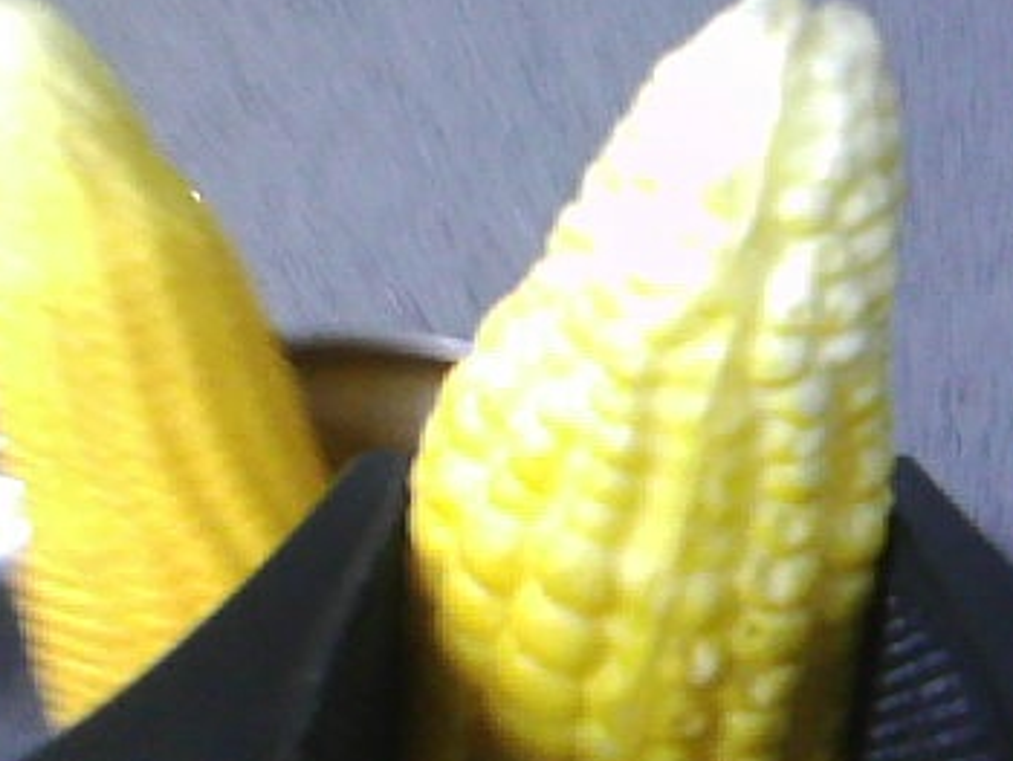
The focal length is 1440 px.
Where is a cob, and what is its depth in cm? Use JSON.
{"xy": [649, 487], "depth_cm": 9.4}
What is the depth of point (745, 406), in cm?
9.5
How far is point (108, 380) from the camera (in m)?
0.165
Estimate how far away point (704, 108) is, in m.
0.100
